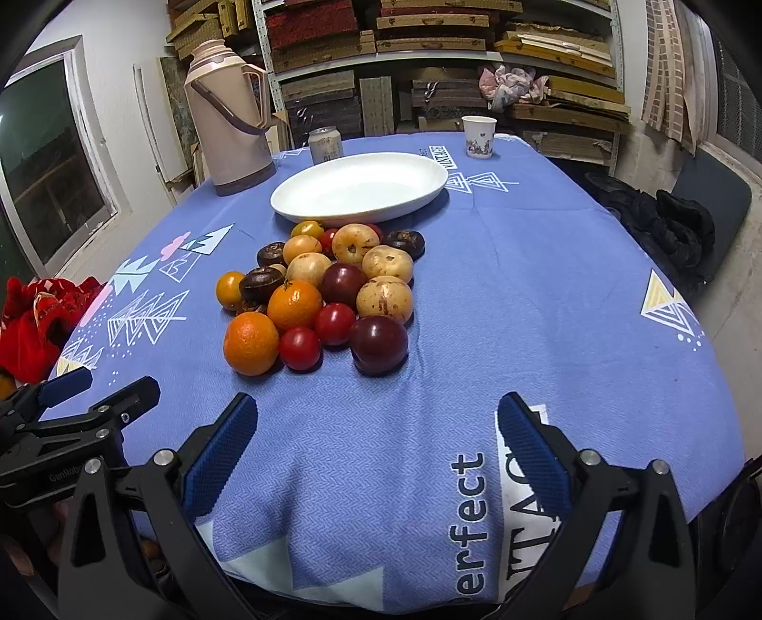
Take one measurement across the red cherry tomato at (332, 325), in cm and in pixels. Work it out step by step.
Actual span ≈ 3.2 cm
Endpoints: (326, 344), (340, 303)
Apparent span = sqrt((340 - 326)^2 + (344 - 303)^2) = 43 px
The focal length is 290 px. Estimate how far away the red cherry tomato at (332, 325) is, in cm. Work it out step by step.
Depth = focal length * actual span / apparent span = 290 * 3.2 / 43 = 21.6 cm
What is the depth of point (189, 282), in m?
0.330
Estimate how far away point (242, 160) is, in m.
0.525
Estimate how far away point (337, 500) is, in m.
0.140
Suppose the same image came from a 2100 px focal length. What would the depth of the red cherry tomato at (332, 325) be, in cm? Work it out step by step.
Depth = focal length * actual span / apparent span = 2100 * 3.2 / 43 = 156.3 cm
